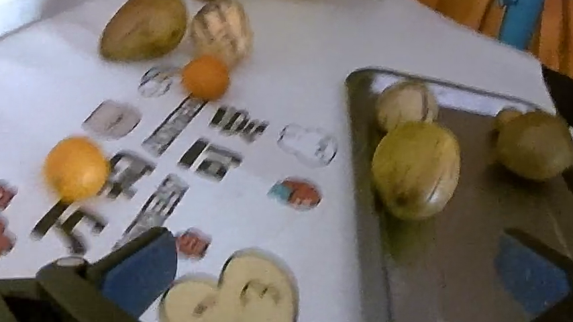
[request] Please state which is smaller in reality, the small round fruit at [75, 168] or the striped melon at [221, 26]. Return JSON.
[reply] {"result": "small round fruit"}
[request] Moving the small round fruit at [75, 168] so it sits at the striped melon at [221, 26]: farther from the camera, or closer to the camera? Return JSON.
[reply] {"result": "farther"}
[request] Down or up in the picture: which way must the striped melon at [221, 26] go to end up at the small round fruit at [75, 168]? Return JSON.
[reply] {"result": "down"}
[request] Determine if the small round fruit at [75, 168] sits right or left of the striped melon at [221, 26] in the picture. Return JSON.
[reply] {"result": "left"}
